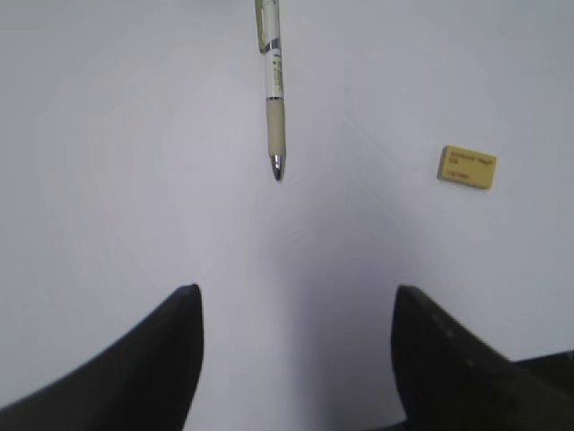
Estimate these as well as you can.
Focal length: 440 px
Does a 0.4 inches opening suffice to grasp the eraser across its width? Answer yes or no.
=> no
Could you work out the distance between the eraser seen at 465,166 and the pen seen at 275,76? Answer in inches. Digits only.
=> 5.4
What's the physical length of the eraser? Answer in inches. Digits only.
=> 1.3
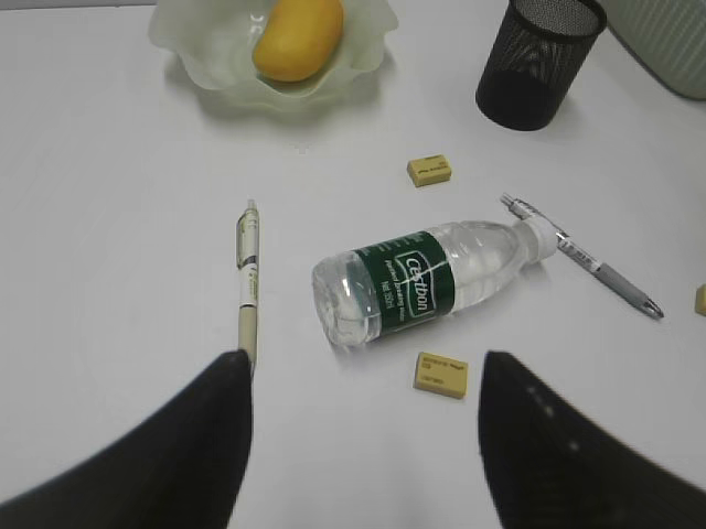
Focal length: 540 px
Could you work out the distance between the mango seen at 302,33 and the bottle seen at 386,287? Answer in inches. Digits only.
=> 10.6
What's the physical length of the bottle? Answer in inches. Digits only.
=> 7.0
